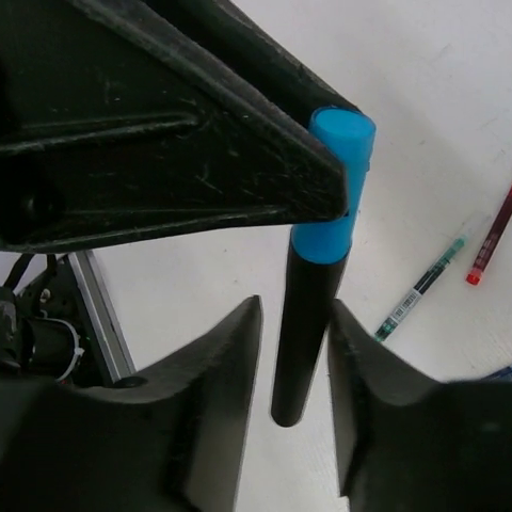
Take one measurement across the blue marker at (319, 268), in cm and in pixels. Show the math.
Physical size ≈ 1.5 cm
Edge pixels: (287, 262), (341, 273)
Size in pixels = √((341 - 287)² + (273 - 262)²) = 55 px
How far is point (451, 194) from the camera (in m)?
0.35
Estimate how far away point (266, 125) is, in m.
0.08
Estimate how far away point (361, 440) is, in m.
0.06
